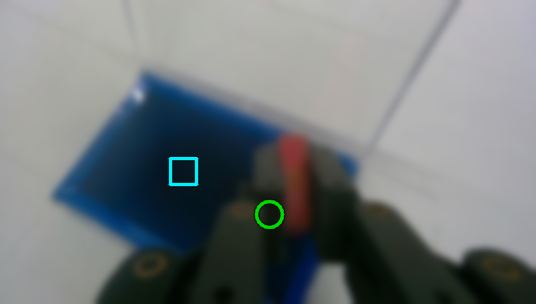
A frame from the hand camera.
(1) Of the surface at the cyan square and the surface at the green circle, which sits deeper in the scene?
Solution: surface at the cyan square
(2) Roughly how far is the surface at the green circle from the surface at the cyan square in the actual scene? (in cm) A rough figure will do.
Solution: 7
